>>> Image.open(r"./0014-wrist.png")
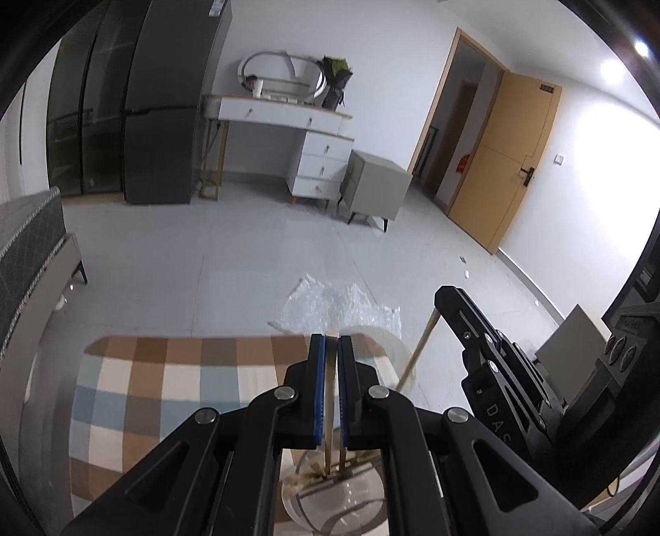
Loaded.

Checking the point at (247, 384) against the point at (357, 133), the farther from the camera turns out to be the point at (357, 133).
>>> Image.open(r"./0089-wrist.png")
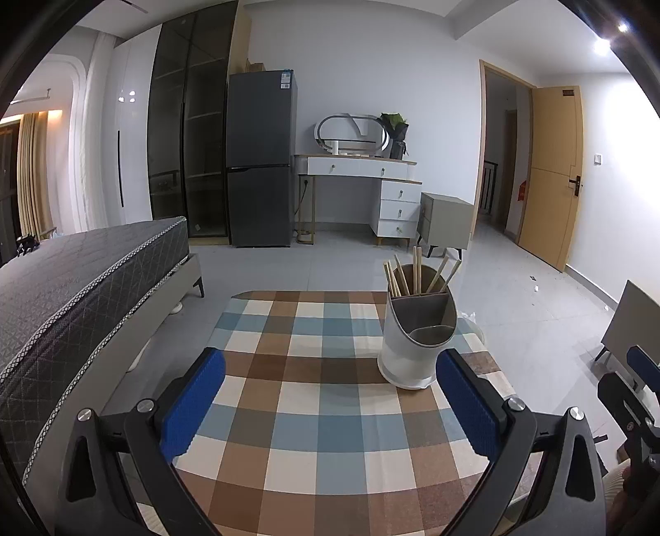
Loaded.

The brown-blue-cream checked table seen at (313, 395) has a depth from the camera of 0.37 m.
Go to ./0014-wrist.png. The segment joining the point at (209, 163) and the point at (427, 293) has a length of 1.82 m.
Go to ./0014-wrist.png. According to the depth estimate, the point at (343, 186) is 1.85 m from the camera.
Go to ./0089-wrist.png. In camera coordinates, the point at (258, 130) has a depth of 1.54 m.
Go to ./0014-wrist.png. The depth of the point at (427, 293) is 1.36 m.
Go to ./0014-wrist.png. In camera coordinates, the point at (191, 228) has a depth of 1.25 m.
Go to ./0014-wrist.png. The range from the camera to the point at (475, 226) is 2.44 m.
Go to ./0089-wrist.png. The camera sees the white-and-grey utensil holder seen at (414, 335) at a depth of 0.35 m.
